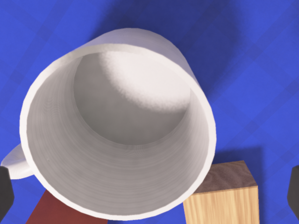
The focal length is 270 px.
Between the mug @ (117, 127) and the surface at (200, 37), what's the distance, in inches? Around 3.4 in
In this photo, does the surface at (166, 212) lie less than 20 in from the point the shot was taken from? Yes
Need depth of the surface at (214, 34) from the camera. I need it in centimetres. Around 18.1 cm
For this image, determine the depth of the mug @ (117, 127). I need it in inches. Around 8.0 in
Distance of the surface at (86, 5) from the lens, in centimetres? Around 17.6 cm
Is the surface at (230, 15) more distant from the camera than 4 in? Yes
